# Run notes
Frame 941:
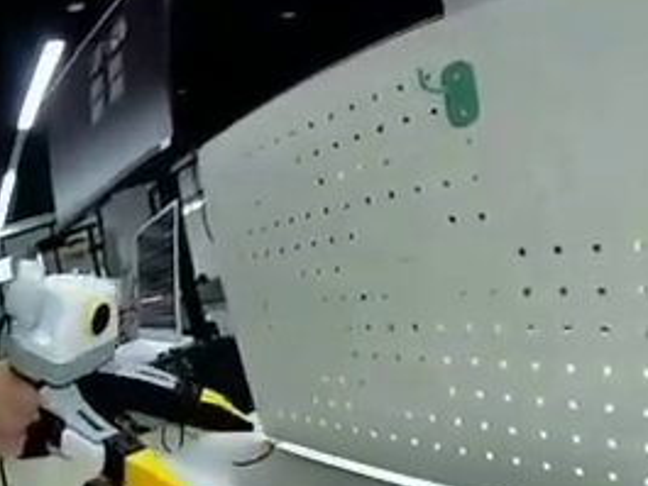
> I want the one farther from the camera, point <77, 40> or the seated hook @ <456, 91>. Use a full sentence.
Between point <77, 40> and the seated hook @ <456, 91>, the more distant from the lens is point <77, 40>.
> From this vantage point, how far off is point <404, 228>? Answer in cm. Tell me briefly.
Point <404, 228> sits 38.5 centimetres from the camera.
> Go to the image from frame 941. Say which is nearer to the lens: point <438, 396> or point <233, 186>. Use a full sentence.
Of point <233, 186> and point <438, 396>, the one nearer the lens is point <438, 396>.
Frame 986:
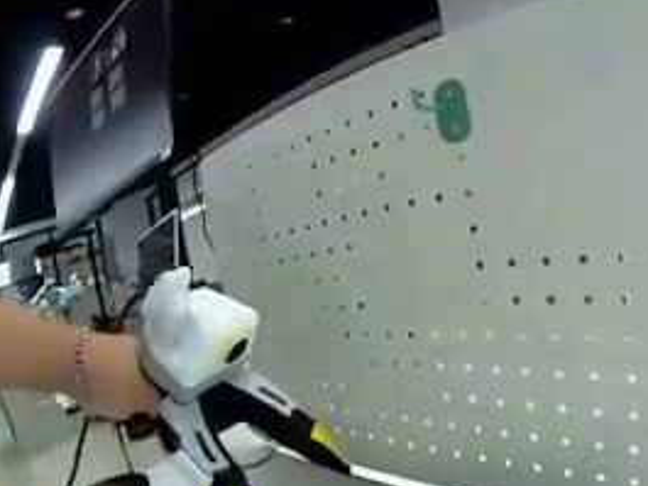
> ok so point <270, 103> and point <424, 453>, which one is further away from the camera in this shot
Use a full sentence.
Between point <270, 103> and point <424, 453>, the one lying at greater depth is point <270, 103>.
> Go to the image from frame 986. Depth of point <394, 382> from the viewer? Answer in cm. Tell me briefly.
The depth at point <394, 382> is 43.0 centimetres.
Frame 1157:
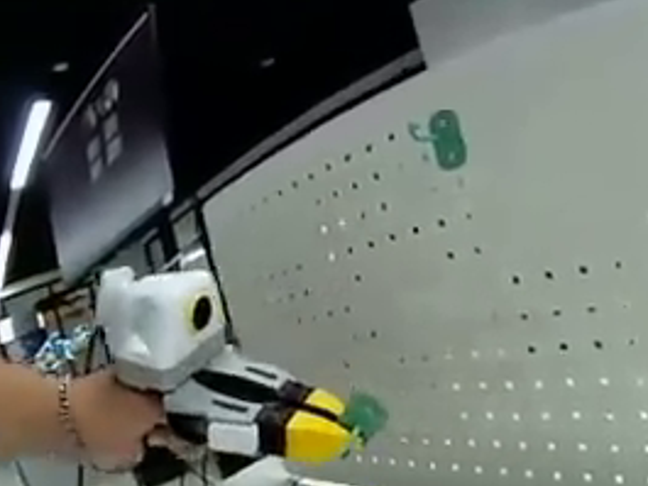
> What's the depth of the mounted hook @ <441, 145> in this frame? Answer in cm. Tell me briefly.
The depth at the mounted hook @ <441, 145> is 37.3 centimetres.
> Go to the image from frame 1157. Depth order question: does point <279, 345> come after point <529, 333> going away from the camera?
yep
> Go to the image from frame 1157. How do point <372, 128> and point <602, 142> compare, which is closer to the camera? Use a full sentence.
Checking point <372, 128> against point <602, 142>, the one with less depth is point <602, 142>.
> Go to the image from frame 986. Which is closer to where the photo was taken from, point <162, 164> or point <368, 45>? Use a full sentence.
Out of point <162, 164> and point <368, 45>, closest to the camera is point <162, 164>.
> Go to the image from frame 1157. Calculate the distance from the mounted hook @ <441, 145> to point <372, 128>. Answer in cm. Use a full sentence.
As the crow flies, the mounted hook @ <441, 145> to point <372, 128> is 6.9 centimetres.
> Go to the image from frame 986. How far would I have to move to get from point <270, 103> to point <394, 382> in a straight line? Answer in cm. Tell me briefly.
From point <270, 103> to point <394, 382> it is 467.3 centimetres.
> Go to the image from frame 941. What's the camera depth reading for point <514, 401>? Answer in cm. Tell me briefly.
The camera's distance to point <514, 401> comes out to 33.0 centimetres.
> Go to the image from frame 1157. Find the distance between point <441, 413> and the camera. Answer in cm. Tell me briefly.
The depth at point <441, 413> is 41.2 centimetres.
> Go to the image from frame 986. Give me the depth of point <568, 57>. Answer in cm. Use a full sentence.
From where the picture was taken, point <568, 57> is about 27.7 centimetres away.
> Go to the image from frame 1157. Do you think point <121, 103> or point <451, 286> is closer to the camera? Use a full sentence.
Looking at point <121, 103> and point <451, 286>, the camera sits closer to point <451, 286>.
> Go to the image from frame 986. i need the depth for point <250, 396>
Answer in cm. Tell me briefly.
The camera is separated from point <250, 396> by 39.9 centimetres.
